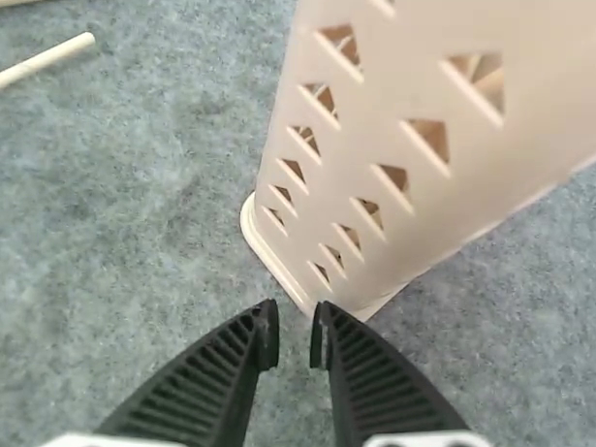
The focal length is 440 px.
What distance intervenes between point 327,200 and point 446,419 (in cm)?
6.1

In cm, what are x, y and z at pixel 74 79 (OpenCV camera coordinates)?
(-9.3, -6.0, 18.2)

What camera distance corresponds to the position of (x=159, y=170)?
0.568ft

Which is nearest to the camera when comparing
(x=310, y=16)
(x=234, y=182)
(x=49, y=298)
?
(x=310, y=16)

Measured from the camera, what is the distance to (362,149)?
9.9 cm

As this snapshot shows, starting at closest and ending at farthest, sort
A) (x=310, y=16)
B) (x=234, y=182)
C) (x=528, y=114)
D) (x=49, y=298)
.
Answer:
(x=528, y=114), (x=310, y=16), (x=49, y=298), (x=234, y=182)

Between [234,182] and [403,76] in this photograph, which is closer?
[403,76]

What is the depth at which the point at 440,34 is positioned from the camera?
0.07 metres

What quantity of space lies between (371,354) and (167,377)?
1.82 inches

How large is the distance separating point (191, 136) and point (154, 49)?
4.8 centimetres

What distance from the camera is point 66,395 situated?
0.441 ft

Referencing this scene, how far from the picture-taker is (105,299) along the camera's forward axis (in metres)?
0.15

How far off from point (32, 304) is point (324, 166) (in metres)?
0.11

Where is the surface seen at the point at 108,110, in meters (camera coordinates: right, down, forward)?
(-0.077, -0.046, 0.179)

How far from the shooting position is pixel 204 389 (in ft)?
0.30

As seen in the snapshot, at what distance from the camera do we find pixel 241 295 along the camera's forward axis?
16.0 cm

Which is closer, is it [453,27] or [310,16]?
[453,27]

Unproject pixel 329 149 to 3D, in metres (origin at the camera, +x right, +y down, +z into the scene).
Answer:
(0.008, -0.018, 0.108)

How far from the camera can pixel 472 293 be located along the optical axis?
184 millimetres

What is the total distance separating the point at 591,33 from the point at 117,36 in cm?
19.3

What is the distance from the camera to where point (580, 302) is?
195 mm

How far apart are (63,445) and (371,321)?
0.12 m

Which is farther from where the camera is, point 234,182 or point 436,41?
point 234,182
